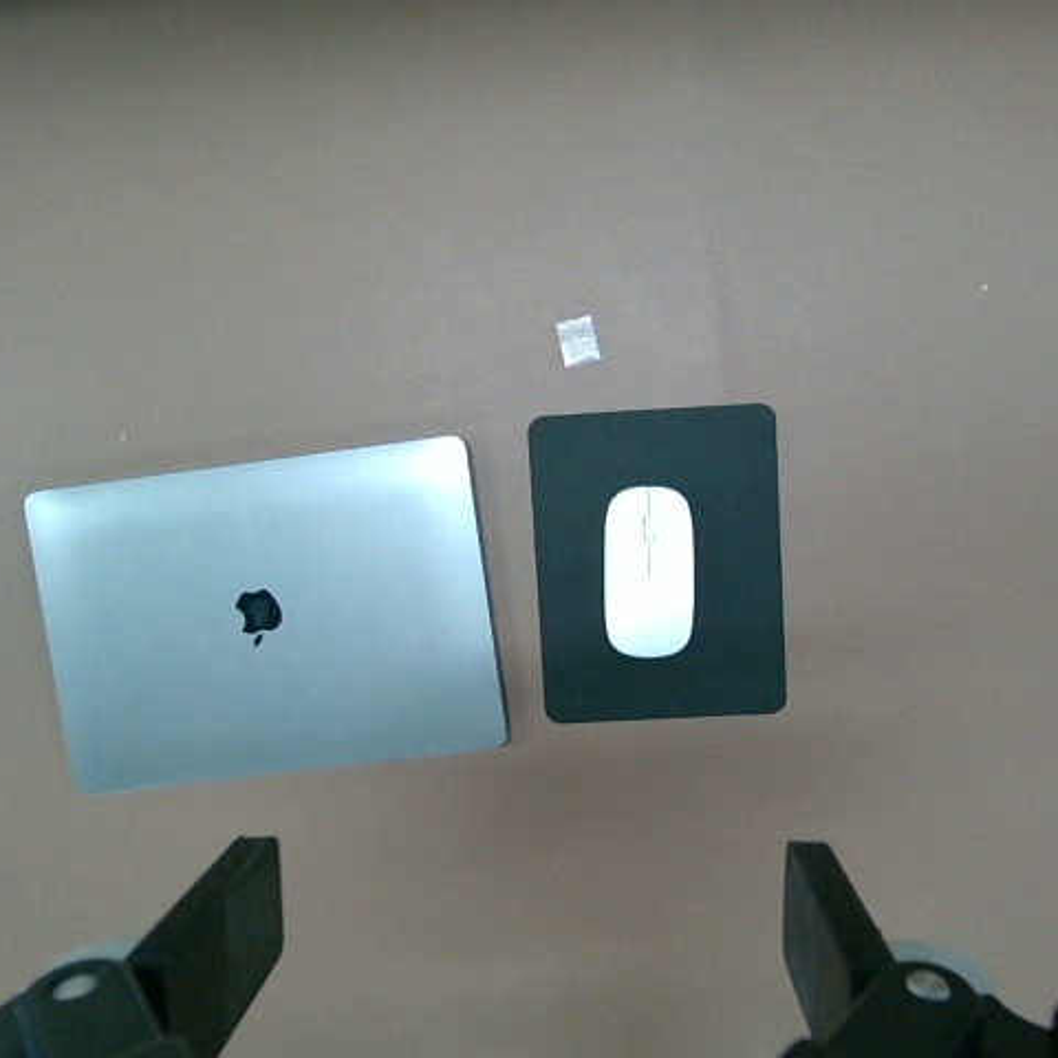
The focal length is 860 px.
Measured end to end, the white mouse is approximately 11.3 cm.
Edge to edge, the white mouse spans 5.7 cm.
